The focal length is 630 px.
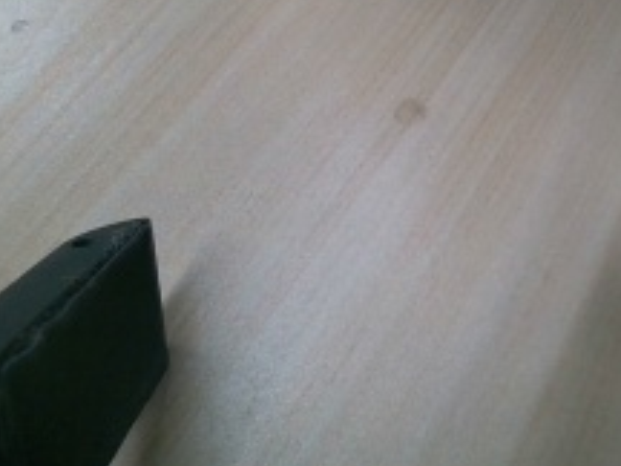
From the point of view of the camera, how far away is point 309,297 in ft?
0.35

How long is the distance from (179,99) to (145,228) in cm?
4.7

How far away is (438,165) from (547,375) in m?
0.04

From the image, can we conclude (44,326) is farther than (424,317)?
No

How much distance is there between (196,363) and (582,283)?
0.07 m

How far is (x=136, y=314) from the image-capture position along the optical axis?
85mm

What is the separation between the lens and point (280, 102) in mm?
124

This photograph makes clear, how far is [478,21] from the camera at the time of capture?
0.427 ft

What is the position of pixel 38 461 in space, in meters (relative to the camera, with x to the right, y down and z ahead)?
(-0.027, 0.023, 0.066)

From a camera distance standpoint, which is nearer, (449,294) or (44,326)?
(44,326)

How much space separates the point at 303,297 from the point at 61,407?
4.5cm

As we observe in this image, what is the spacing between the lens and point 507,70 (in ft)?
0.41

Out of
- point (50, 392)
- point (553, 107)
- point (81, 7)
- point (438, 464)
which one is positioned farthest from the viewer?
point (81, 7)

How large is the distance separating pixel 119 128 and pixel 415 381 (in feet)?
0.24

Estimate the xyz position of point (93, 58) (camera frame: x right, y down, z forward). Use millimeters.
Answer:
(-45, -36, 132)

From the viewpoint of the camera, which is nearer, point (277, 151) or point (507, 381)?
point (507, 381)

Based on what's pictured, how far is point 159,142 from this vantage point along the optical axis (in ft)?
0.40

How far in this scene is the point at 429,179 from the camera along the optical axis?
114 millimetres

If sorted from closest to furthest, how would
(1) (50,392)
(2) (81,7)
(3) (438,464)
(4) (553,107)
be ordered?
(1) (50,392) < (3) (438,464) < (4) (553,107) < (2) (81,7)

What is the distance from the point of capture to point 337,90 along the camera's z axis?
0.12m

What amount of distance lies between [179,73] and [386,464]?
0.09 metres

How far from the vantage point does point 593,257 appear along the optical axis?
0.10 m

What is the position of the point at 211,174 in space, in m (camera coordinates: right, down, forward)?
(-0.018, -0.011, 0.118)
